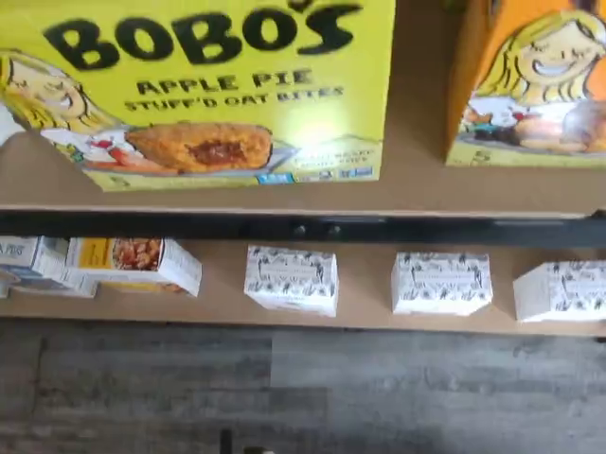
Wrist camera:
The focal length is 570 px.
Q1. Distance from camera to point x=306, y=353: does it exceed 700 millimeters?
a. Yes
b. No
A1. a

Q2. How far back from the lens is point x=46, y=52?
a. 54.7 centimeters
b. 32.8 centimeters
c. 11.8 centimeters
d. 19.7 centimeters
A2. d

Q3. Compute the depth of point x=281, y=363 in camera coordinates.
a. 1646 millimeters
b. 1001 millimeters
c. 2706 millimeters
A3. b

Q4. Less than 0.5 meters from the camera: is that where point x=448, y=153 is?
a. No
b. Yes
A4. b

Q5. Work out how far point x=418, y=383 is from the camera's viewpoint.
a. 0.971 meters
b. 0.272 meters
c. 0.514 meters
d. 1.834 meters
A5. a

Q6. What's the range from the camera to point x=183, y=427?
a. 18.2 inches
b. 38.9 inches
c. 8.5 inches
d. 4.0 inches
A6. b

